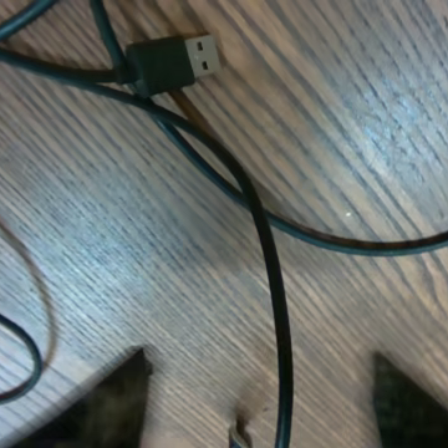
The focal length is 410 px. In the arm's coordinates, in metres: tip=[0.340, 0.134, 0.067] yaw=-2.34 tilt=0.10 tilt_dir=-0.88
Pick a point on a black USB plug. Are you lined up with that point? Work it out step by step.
Black USB plug: at (176, 56)
Where the gripper would land: (260, 242)
Error right in the picture: about -0.027 m
Error up in the picture: about 0.070 m
Picture right, in the arm's axes = (cos(yaw), sin(yaw)) = (cos(-2.34), sin(-2.34)) = (-0.696, -0.718)
Picture up, in the arm's axes = (-sin(yaw), cos(yaw)) = (0.718, -0.696)
Move = error right * picture right + error up * picture up = -0.027 * (-0.696, -0.718) + 0.070 * (0.718, -0.696) = (0.069, -0.029) m
Target = tip + move = (0.340, 0.134) + (0.069, -0.029) = (0.409, 0.105) m
Distance to move = sqrt(0.069^2 + (-0.029)^2) = 0.075 m
Lined up (within 0.02 m)? 0.075 >= 0.02, so no
